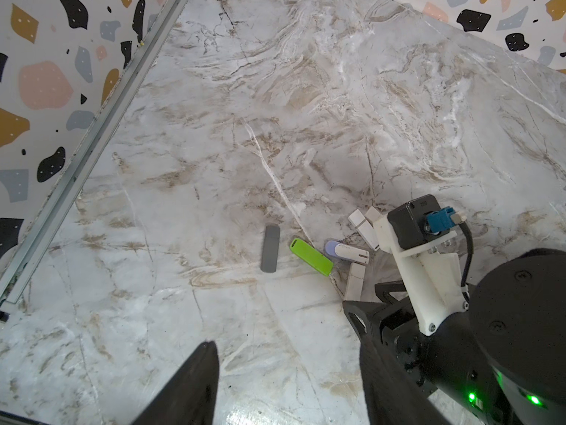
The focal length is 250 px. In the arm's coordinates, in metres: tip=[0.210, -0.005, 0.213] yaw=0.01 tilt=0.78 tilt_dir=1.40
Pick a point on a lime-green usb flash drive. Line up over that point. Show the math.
Lime-green usb flash drive: pixel (300, 247)
Where the gripper would land: (260, 312)
Error right in the image ≈ 0.047 m
Error up in the image ≈ 0.069 m
Image right, in the arm's axes = (cos(yaw), sin(yaw)) = (cos(0.01), sin(0.01)) = (1.000, 0.010)
Image up, in the arm's axes = (-sin(yaw), cos(yaw)) = (-0.010, 1.000)
Move = error right × image right + error up × image up = 0.047 × (1.000, 0.010) + 0.069 × (-0.010, 1.000) = (0.046, 0.069) m
Target = tip + move = (0.210, -0.005) + (0.046, 0.069) = (0.256, 0.064) m
Length of the move = √(0.046² + 0.069²) = 0.083 m
Lined up before moving (within 0.02 m)? 0.083 ≥ 0.02, so no
